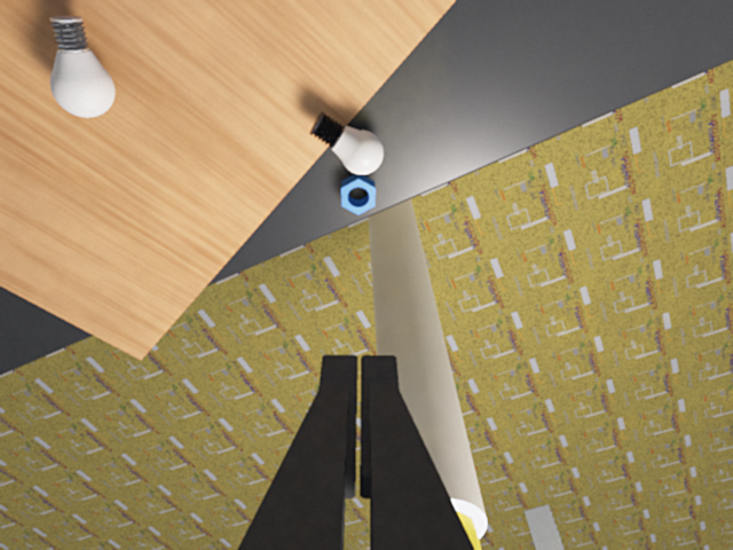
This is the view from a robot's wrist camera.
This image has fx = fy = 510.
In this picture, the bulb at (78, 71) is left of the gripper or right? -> Left.
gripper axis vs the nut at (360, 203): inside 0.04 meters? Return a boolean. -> True
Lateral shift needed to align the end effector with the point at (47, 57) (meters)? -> Left by 0.157 meters.
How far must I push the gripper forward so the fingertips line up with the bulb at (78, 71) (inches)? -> 6.0 inches.
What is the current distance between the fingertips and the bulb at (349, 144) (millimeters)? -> 162 millimeters.
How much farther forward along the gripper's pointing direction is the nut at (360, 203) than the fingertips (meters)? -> 0.180 meters.
